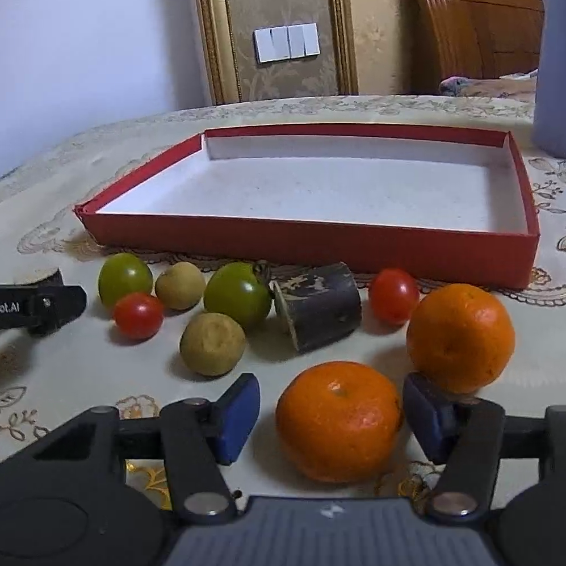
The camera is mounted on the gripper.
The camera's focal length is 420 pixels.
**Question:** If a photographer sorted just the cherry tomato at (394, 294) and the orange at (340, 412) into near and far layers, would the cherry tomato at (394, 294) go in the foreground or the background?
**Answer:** the background

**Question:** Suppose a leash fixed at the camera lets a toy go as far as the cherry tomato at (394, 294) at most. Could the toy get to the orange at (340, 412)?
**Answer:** yes

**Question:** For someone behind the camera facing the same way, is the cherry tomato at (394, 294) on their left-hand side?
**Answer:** no

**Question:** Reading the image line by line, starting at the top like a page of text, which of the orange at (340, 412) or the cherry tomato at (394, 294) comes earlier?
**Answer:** the cherry tomato

